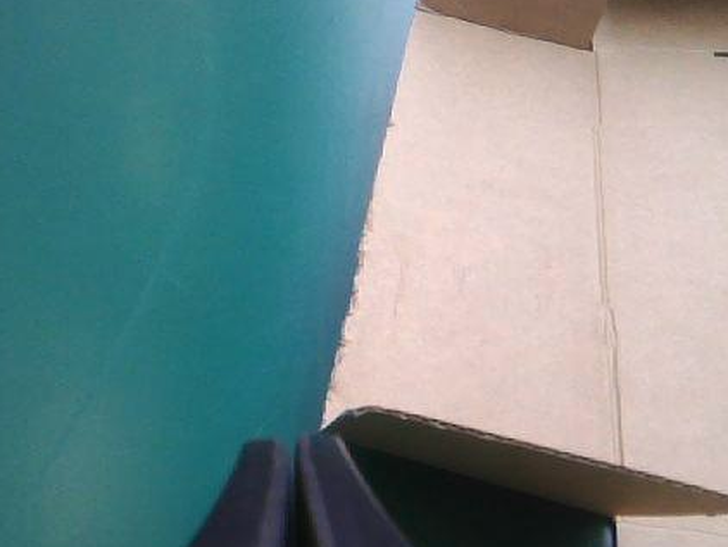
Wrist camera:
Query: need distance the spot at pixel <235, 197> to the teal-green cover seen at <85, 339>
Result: ~10.4 centimetres
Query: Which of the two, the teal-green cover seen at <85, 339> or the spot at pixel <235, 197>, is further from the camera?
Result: the spot at pixel <235, 197>
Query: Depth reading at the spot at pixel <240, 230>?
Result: ~39.1 centimetres
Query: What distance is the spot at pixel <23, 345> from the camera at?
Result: ~34.5 centimetres
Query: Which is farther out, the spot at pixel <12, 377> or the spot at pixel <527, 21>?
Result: the spot at pixel <527, 21>
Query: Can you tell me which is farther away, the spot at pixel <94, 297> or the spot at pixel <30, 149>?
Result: the spot at pixel <30, 149>
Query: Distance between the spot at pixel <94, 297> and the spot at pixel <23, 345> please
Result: ~3.6 centimetres
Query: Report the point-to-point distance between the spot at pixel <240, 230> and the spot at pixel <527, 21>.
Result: ~21.1 centimetres
